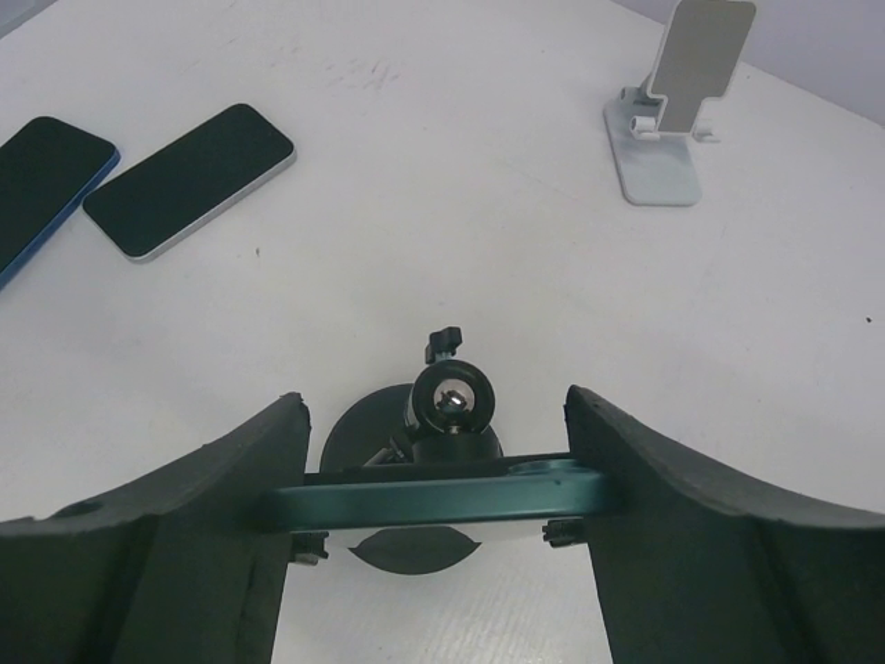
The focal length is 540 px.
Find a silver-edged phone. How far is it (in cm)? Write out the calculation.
Location: (190, 180)
Endpoints: (107, 235), (272, 124)
Size in pixels = sqrt((272 - 107)^2 + (235 - 124)^2) = 199 px
Physical size: about 14.5 cm
Depth = focal length * physical size / size in pixels = 540 * 14.5 / 199 = 39.3 cm
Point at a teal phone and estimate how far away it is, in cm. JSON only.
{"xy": [436, 495], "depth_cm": 10.1}
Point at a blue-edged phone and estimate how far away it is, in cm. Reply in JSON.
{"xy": [42, 187], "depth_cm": 37.2}
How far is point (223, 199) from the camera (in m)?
0.384
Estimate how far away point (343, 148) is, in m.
0.425
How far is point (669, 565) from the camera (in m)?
0.083
